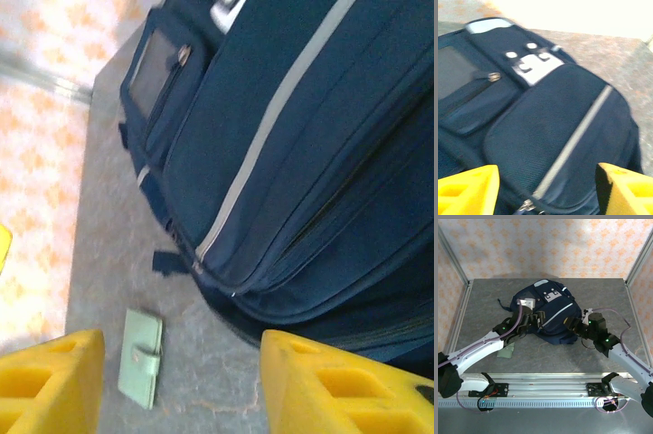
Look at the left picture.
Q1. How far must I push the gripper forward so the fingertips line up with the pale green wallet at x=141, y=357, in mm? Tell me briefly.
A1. 240 millimeters more.

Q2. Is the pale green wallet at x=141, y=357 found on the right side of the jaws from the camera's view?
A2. No.

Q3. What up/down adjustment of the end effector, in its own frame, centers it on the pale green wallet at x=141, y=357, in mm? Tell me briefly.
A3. Moving 272 millimeters down aligns it.

